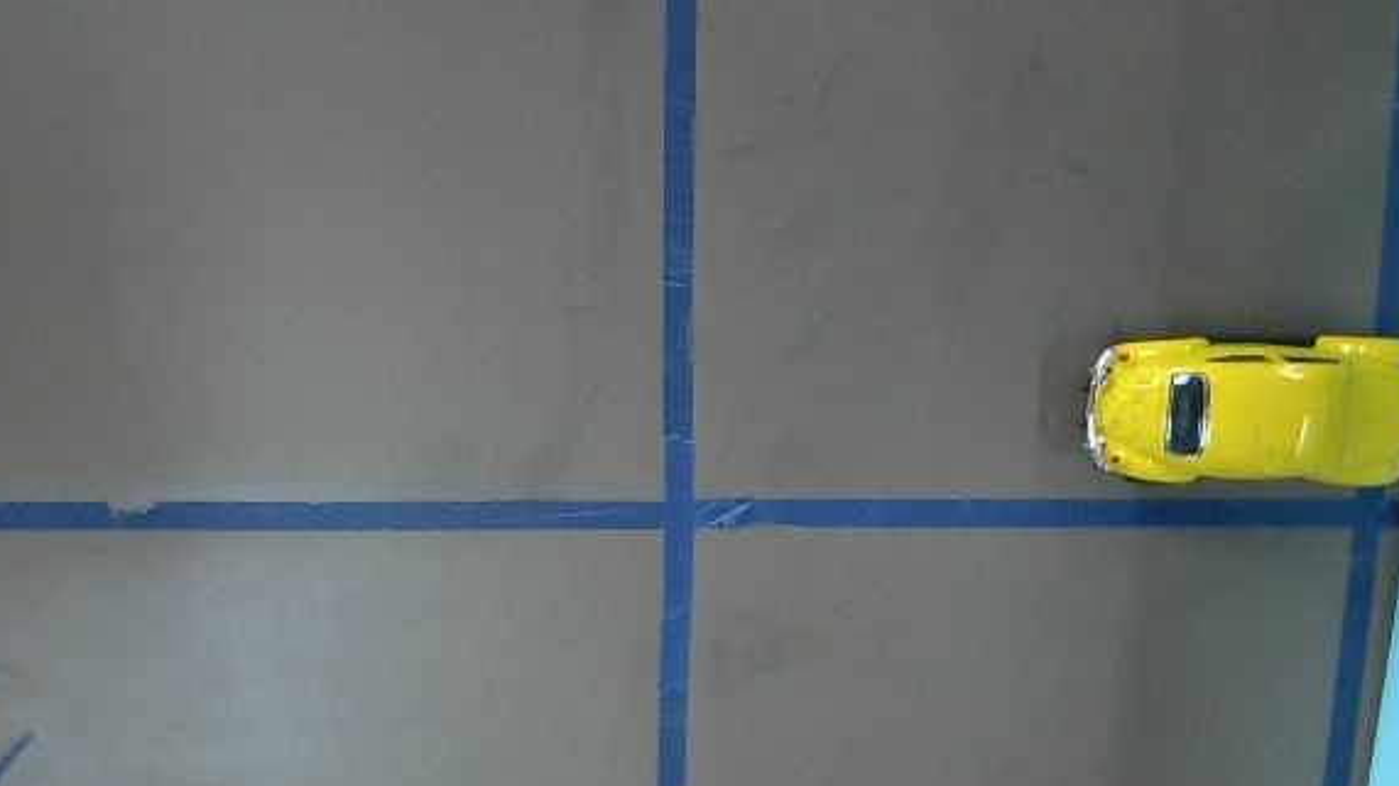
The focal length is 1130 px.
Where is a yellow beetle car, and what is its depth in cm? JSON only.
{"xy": [1179, 412], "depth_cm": 35.2}
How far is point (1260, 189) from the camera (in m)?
0.372
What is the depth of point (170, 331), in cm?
36.9
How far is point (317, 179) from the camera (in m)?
0.363
